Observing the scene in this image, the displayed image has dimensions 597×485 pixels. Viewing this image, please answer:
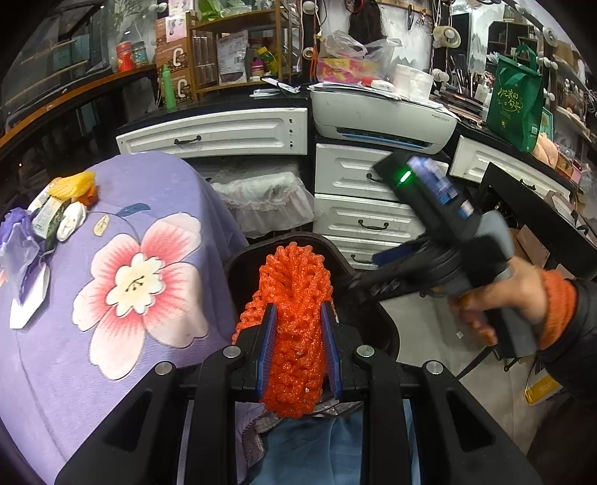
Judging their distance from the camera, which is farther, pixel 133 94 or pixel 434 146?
pixel 133 94

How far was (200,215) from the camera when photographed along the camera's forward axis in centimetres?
21.7

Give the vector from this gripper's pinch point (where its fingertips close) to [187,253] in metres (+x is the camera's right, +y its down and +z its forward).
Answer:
(-0.093, -0.032, 0.045)

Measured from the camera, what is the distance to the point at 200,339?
143 mm

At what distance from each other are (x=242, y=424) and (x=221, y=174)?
83.4cm

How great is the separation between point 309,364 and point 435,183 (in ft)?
0.448

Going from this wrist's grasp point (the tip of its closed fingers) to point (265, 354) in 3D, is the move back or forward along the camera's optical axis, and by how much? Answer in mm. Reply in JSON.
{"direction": "back", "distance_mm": 53}

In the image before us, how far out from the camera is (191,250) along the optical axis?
0.179 meters

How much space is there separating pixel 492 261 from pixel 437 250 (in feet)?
0.136

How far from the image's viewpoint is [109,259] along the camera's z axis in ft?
0.560

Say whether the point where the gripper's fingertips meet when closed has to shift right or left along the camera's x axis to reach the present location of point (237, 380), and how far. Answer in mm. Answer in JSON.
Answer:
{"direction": "left", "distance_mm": 20}

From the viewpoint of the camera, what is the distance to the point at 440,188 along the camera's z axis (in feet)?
0.425

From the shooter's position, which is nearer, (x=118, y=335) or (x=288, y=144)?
(x=118, y=335)

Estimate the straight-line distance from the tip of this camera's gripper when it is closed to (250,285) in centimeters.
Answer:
32.7

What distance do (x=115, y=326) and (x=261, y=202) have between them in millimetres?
648

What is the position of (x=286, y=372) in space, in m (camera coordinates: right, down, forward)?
(-0.006, 0.059, 0.101)

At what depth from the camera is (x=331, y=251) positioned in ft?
1.337

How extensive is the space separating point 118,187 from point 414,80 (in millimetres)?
687

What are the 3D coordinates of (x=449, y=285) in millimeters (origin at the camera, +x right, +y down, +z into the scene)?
(107, 25, 137)

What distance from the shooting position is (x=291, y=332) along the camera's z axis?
106 mm

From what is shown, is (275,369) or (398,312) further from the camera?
(398,312)

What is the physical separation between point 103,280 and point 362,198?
2.362 ft

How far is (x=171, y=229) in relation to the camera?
199 millimetres

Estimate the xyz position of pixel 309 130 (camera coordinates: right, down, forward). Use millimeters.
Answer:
(29, -347, 597)

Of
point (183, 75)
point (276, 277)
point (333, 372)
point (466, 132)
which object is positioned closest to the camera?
point (333, 372)

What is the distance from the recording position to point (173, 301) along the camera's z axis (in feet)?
0.472

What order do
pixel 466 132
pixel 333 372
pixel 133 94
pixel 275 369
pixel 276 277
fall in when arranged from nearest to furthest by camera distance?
pixel 333 372, pixel 275 369, pixel 276 277, pixel 466 132, pixel 133 94
